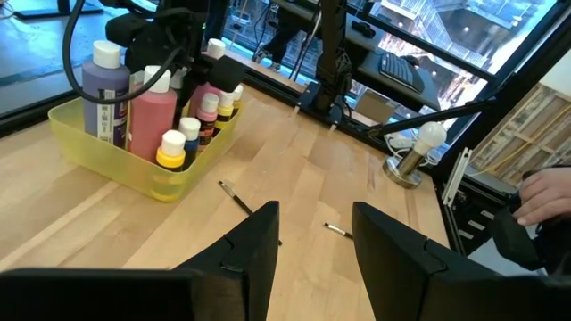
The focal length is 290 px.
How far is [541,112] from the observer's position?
3.002 meters

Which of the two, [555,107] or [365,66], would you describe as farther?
[555,107]

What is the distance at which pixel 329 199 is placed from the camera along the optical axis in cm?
53.5

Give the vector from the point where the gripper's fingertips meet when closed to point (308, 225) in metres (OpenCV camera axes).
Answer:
(0.022, 0.080, 0.356)

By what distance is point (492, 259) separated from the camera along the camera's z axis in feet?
6.957

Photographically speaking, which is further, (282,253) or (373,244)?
(282,253)

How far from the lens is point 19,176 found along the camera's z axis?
1.129 ft

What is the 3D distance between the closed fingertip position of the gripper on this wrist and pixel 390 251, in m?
0.039

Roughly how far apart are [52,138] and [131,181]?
143mm

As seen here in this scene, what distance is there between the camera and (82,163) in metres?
0.383

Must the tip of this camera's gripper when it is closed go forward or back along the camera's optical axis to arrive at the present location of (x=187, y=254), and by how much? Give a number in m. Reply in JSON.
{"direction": "forward", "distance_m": 0.241}

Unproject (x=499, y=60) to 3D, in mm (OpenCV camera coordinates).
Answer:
(2305, -1129, 3120)

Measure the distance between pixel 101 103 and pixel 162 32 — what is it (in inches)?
4.28

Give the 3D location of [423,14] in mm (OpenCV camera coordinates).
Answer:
(1454, -1602, 3079)

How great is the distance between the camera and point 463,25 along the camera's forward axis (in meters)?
3.040

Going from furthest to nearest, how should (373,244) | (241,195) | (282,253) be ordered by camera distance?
(241,195)
(282,253)
(373,244)

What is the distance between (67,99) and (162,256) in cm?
31.5

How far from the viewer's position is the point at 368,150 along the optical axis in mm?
750

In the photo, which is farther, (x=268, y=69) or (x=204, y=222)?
(x=268, y=69)

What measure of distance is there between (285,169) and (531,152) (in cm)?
380.5

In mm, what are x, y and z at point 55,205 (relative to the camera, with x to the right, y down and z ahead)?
(-273, 49, 335)

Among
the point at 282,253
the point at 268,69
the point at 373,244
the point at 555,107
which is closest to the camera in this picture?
the point at 373,244

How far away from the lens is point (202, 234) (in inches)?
14.98

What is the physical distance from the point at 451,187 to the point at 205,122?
589 mm

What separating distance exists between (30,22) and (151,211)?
2776mm

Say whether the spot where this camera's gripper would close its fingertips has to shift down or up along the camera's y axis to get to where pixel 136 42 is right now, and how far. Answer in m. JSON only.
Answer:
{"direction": "up", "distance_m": 0.161}

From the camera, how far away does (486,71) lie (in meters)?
3.185
